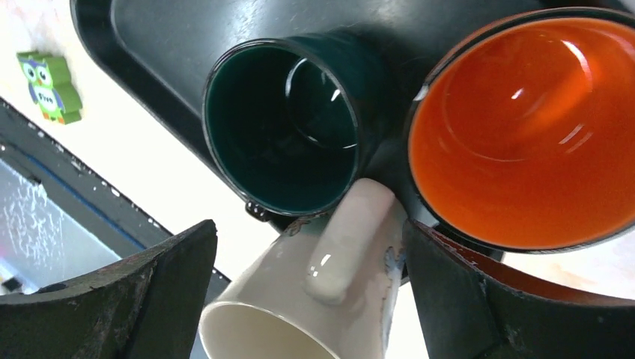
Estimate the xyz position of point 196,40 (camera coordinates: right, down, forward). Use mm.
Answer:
(-94, -110, 250)

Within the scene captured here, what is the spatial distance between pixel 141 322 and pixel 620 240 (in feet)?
0.831

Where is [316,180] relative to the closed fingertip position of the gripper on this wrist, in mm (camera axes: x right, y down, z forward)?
(3, -21, 42)

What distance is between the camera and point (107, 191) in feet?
1.331

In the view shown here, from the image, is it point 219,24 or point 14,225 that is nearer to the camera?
point 219,24

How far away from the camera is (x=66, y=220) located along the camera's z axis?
482 millimetres

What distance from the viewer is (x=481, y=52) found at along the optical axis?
0.170 metres

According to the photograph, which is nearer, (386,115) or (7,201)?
(386,115)

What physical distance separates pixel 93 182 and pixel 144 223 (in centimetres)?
8.6

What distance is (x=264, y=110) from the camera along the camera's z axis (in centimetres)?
20.9

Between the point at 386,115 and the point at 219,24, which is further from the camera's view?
the point at 219,24

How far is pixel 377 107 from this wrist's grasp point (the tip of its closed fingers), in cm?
6.9

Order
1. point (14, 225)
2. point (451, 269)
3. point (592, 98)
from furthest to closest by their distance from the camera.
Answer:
point (14, 225) > point (592, 98) > point (451, 269)

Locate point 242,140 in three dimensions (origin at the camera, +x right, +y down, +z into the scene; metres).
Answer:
(-0.044, -0.024, 0.192)

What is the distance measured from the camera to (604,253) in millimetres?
200

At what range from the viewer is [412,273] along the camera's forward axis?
133mm

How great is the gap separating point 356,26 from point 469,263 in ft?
0.528

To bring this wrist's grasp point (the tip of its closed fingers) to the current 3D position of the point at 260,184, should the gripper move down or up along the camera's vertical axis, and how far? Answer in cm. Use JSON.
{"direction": "up", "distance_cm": 1.9}

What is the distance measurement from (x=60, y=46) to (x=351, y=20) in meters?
0.306

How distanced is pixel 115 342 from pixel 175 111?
0.796 feet

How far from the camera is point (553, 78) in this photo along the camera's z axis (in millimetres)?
163

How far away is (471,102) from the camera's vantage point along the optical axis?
0.184 m

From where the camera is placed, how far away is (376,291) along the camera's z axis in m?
0.150

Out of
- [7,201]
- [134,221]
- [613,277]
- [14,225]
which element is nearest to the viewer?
[613,277]

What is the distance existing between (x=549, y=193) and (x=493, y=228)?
0.035 meters

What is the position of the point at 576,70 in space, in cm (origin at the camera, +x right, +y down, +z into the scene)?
(12.7, -5.5, 15.7)

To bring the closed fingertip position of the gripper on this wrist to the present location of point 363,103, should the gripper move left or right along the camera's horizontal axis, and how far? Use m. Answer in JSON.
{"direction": "right", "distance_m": 0.025}
